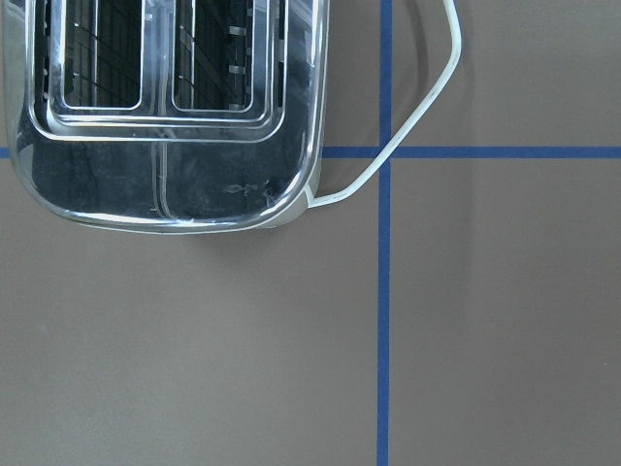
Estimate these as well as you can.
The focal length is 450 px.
Depth of the point at (196, 70) from the viewer?

0.250 metres

Depth of the point at (86, 83) from the viewer?

0.235 metres

Depth of the point at (579, 392) from the viewer?

0.389 metres

Depth of the point at (514, 107) from the viewer?

0.384 metres

Depth of the point at (586, 353) from the viewer?

0.388 metres

Depth of the point at (49, 376) from the viewer?

0.404 metres

